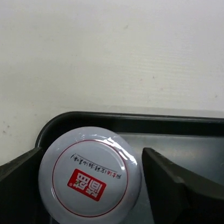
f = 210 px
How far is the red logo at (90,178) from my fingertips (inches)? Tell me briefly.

1.1 inches in a straight line.

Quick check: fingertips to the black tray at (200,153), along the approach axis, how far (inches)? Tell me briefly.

Around 1.7 inches forward.

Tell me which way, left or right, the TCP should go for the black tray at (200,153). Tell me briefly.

Right, as far as I can tell.

